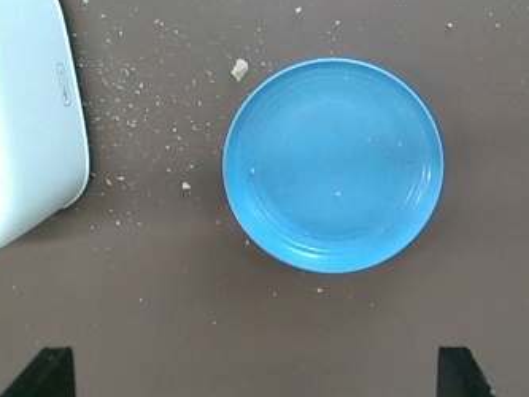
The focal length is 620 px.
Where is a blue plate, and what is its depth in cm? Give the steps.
Position in the image: (332, 159)
Edge pixels: (223, 165), (442, 165)
Apparent span = 442 − 223 = 219 px
Real span ≈ 19.7 cm
Depth = focal length × real span / apparent span = 620 × 19.7 / 219 = 55.8 cm
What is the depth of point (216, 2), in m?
0.554
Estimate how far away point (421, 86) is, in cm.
56.2
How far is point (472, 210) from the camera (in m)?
0.580
